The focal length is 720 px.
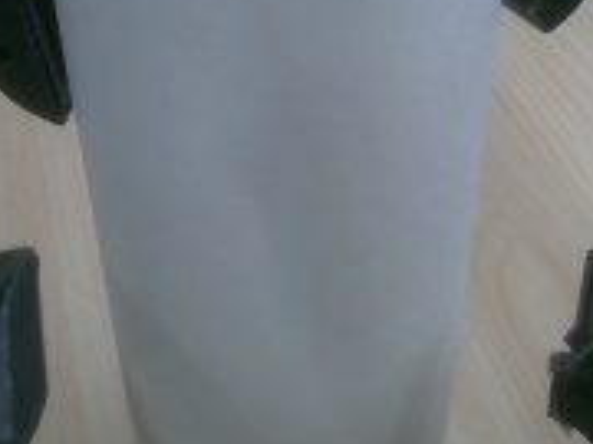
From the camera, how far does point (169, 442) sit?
0.10m

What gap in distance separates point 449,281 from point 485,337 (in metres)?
0.13

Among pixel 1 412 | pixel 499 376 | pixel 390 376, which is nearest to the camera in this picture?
pixel 1 412

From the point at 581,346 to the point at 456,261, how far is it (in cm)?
1.9

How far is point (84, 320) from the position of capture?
0.612 feet

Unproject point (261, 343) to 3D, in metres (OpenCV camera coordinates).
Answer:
(-0.004, 0.015, 0.089)

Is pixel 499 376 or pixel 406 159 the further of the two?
pixel 499 376

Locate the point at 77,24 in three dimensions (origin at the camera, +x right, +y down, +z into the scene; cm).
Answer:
(-2.5, -2.3, 8.2)

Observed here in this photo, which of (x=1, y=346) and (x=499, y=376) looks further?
(x=499, y=376)

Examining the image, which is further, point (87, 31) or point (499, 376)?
point (499, 376)

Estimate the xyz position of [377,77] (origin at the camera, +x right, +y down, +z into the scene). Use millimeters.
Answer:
(8, -16, 78)

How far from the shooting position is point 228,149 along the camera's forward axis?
0.262 ft

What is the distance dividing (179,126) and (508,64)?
0.27 m

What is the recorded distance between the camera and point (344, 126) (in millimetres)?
79

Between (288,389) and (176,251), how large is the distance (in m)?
0.02

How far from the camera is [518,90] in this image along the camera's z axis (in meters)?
0.31

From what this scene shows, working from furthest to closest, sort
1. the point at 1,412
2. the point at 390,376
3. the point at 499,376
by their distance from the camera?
the point at 499,376, the point at 390,376, the point at 1,412

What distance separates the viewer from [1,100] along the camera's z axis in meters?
0.23

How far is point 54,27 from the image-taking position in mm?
89

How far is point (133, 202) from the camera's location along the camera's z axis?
0.285ft

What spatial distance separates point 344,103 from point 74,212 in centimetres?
14.9

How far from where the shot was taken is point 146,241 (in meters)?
0.09
